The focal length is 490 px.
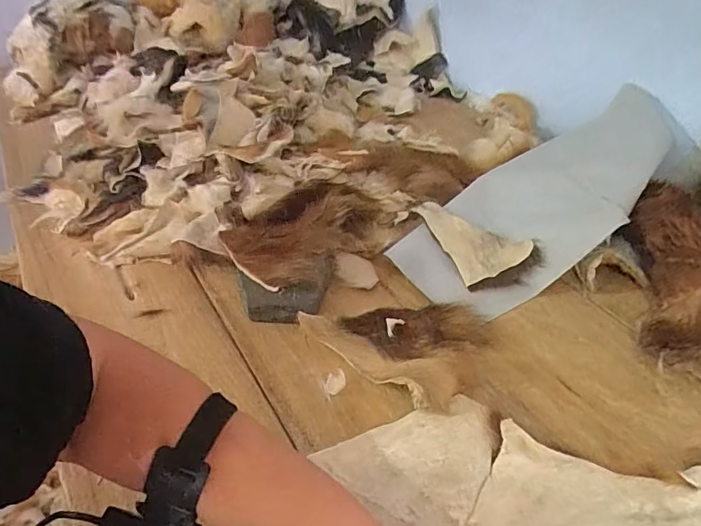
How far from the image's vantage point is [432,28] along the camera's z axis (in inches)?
49.47

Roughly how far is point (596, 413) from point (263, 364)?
0.362 meters

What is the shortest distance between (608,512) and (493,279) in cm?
30.3

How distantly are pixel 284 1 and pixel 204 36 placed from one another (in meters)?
0.273

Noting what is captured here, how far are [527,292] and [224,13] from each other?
3.598 ft

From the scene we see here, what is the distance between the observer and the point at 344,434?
48.9cm

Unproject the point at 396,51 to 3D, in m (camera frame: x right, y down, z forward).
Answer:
(0.116, -0.551, 1.317)

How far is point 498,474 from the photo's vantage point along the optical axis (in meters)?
0.450

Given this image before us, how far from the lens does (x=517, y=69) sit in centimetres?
119.4

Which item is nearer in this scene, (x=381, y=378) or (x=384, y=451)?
(x=384, y=451)

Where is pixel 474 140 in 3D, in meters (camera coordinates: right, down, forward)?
(0.234, -0.231, 0.961)

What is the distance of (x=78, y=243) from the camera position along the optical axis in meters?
0.678

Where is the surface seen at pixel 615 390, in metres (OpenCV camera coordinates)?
(0.290, 0.141, 0.552)

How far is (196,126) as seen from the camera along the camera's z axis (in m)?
0.803

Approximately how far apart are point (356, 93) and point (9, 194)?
0.712 metres

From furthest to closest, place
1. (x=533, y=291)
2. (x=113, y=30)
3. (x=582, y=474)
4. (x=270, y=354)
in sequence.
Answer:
(x=113, y=30)
(x=533, y=291)
(x=270, y=354)
(x=582, y=474)

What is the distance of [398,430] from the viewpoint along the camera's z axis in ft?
1.591

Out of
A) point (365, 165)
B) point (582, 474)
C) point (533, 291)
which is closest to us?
point (582, 474)

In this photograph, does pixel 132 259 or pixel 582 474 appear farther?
pixel 132 259

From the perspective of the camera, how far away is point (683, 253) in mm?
606

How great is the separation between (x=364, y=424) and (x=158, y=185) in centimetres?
51.6

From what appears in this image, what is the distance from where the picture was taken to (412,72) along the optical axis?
124.3 cm

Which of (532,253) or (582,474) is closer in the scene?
(582,474)
